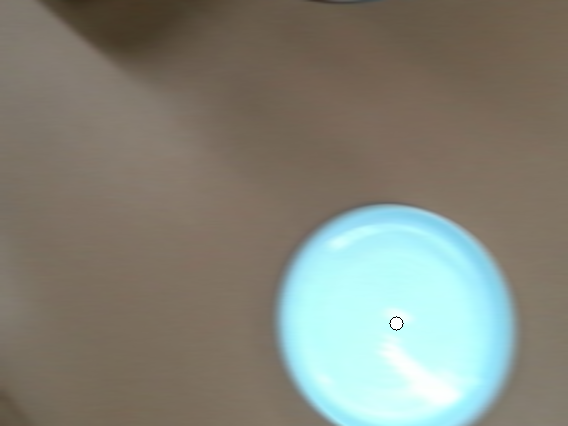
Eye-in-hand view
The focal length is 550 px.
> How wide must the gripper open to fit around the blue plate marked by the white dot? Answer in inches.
About 8 inches, judging by the image.
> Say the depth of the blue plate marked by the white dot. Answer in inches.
18 inches.
